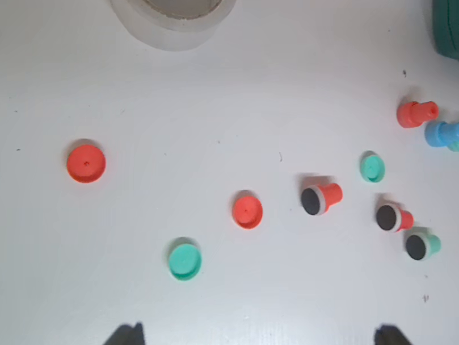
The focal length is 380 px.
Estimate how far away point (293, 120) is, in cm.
35.9
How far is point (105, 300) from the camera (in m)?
0.279
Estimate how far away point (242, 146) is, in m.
0.336
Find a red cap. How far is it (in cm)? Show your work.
Position in the image: (414, 112)
Edge pixels: (397, 115), (438, 114)
Span in pixels = √((438 − 397)² + (115 − 114)²) = 41 px
Physical span ≈ 4.0 cm
Depth = focal length × physical span ÷ span in pixels = 380 × 4.0 ÷ 41 = 37.1 cm
